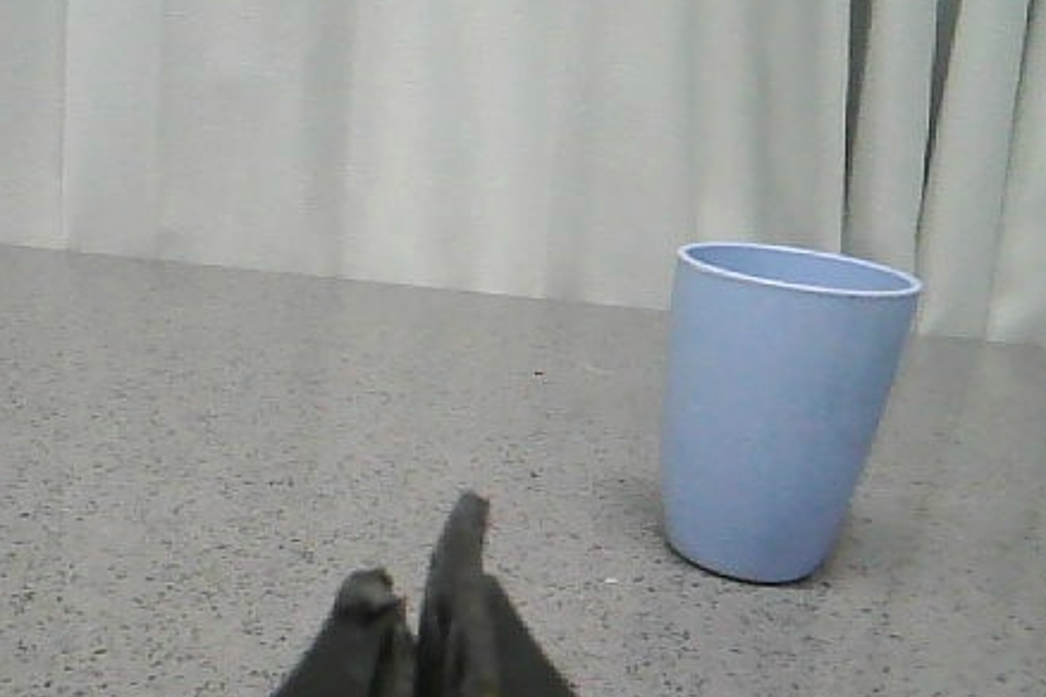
The blue cup less wide than 4.9 in? Format: JSON
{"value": true}
